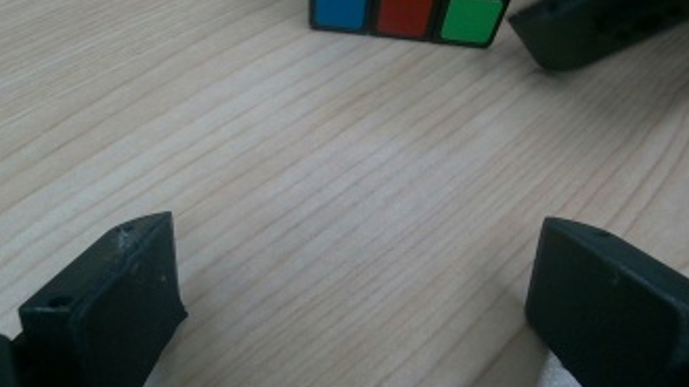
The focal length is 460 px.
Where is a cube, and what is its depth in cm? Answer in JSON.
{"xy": [407, 7], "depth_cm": 12.9}
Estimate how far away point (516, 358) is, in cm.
9.6
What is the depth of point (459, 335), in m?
0.10
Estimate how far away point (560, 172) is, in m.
0.12
